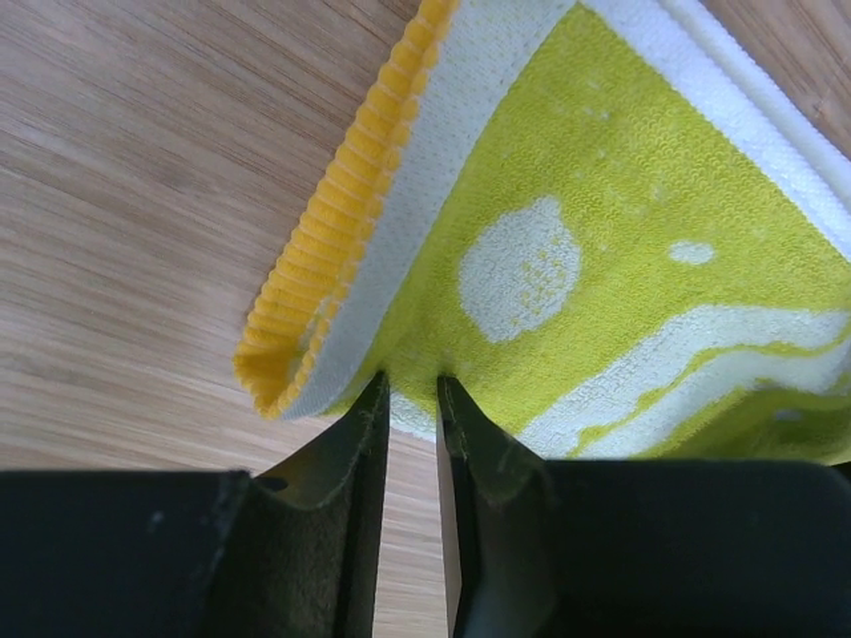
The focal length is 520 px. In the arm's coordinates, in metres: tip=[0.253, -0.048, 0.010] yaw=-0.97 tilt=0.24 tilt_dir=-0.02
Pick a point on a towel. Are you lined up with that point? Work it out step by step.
Towel: pixel (575, 212)
Where the gripper would land: (415, 385)
Error right in the picture ~ 0.034 m
Error up in the picture ~ 0.055 m
Picture right, in the arm's axes = (cos(yaw), sin(yaw)) = (cos(-0.97), sin(-0.97)) = (0.565, -0.825)
Picture up, in the arm's axes = (-sin(yaw), cos(yaw)) = (0.825, 0.565)
Move = error right * picture right + error up * picture up = 0.034 * (0.565, -0.825) + 0.055 * (0.825, 0.565) = (0.065, 0.003) m
Target = tip + move = (0.253, -0.048) + (0.065, 0.003) = (0.318, -0.045) m
Length of the move = sqrt(0.065**2 + 0.003**2) = 0.065 m
Lined up (within 0.02 m)? 0.065 >= 0.02, so no
